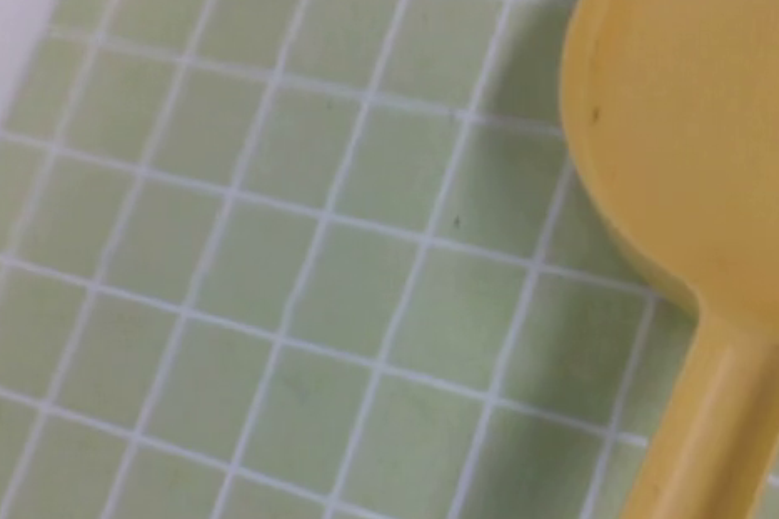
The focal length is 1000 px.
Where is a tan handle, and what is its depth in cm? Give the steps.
Location: (686, 518)
Edge pixels: (644, 463), (754, 505)
Span in pixels = sqrt((754 - 644)^2 + (505 - 463)^2) = 118 px
True span: about 2.8 cm
Depth = focal length * true span / span in pixels = 1000 * 2.8 / 118 = 23.7 cm
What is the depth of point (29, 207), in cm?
39.6
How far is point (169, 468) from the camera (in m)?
0.35
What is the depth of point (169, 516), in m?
0.35
